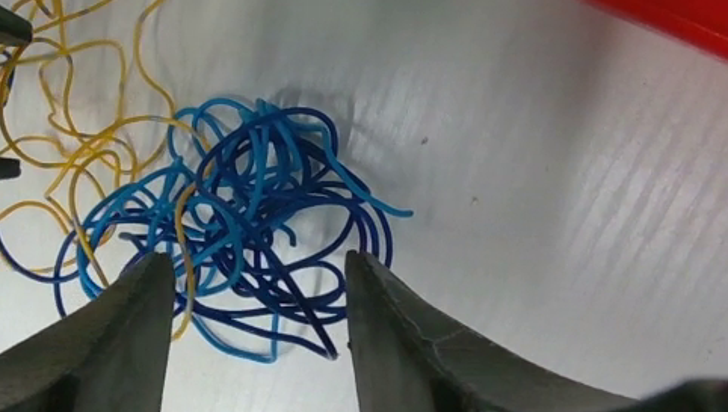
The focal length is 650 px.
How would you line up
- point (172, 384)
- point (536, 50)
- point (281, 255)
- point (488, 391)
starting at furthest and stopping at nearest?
point (172, 384), point (281, 255), point (536, 50), point (488, 391)

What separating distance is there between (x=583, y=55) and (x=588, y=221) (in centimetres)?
4.2

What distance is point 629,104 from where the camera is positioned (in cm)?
16.9

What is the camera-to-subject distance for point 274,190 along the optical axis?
7.15 inches

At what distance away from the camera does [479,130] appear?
0.588 feet

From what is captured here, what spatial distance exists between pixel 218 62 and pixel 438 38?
0.067 metres

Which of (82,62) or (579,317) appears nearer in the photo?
(579,317)

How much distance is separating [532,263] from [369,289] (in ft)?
0.251

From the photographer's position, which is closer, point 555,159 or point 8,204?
point 555,159

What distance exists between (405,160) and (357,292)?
0.060 m

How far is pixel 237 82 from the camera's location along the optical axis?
19.5cm

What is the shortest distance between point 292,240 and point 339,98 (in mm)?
45

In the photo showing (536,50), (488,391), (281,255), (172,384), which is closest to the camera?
(488,391)

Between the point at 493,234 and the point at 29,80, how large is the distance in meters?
0.164

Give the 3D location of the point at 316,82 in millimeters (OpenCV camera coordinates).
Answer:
(-14, -36, 188)

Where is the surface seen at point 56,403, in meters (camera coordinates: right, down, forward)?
(-0.032, 0.021, 0.065)

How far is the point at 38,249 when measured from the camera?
23.1 centimetres

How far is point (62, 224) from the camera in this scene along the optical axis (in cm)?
22.4

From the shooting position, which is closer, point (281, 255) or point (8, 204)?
point (281, 255)

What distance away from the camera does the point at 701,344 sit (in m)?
0.176

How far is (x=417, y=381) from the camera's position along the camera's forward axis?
0.083 meters

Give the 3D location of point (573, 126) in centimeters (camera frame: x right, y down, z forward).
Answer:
(5.2, -2.0, 17.3)

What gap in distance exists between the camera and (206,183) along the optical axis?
0.184 meters
